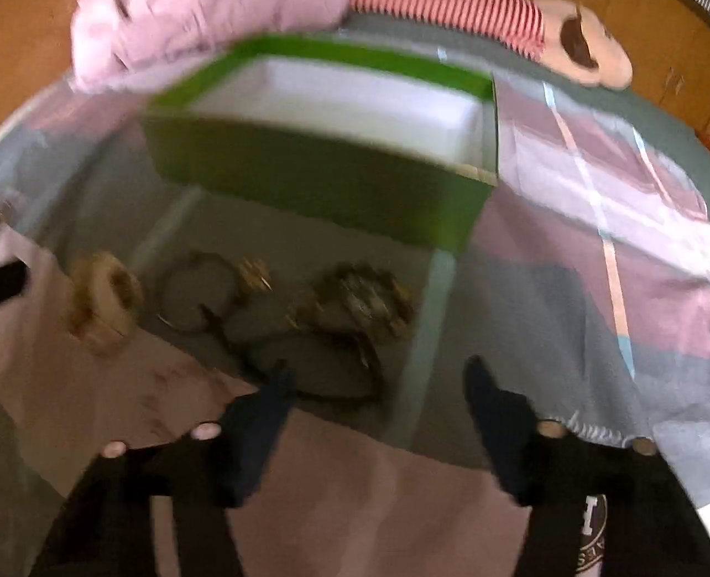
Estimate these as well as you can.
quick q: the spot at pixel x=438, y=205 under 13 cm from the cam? No
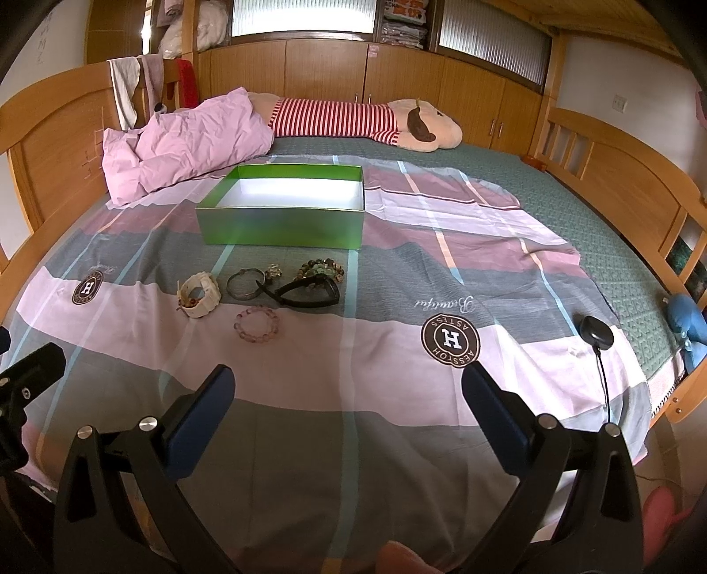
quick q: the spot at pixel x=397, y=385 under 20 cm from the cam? No
